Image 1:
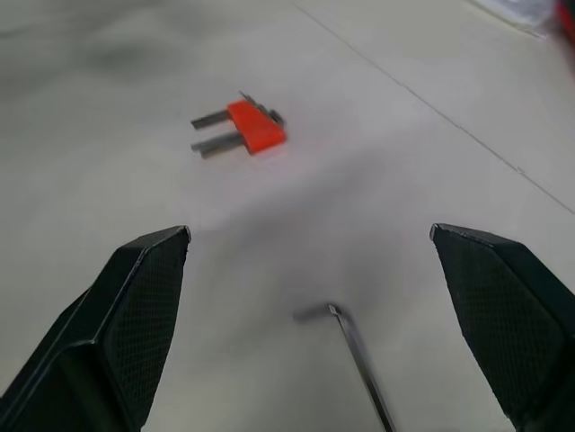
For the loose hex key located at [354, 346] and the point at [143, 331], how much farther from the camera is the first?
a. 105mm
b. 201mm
a
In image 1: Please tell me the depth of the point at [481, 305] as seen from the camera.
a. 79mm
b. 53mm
a
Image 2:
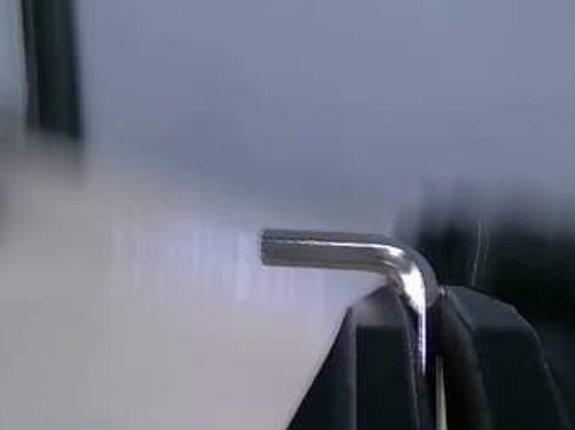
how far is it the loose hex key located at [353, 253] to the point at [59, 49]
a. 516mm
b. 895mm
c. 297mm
b
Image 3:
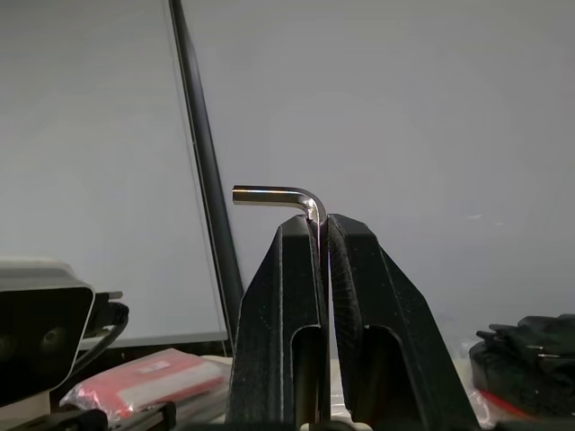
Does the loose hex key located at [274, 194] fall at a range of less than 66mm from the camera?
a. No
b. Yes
a
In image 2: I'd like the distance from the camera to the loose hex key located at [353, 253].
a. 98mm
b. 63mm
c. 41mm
a
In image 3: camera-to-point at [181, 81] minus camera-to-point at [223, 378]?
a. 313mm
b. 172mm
a
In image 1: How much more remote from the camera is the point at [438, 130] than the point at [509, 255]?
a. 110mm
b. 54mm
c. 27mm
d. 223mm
d
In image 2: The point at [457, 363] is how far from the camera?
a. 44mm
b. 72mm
b
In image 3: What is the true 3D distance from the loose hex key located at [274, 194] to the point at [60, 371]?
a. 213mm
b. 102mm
b
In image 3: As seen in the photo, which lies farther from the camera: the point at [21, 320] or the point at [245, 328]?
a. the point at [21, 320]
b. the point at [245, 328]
a
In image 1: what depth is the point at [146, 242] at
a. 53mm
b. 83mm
b
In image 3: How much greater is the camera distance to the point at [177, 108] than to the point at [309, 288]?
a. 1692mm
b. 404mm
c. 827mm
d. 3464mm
c
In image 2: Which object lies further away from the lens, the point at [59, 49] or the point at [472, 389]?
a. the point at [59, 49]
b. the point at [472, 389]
a
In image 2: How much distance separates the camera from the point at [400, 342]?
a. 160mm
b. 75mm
b
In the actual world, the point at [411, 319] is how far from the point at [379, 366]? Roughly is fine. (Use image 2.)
13mm
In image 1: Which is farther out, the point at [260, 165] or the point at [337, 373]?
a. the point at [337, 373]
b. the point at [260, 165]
b
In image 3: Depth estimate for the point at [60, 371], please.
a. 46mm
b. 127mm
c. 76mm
b
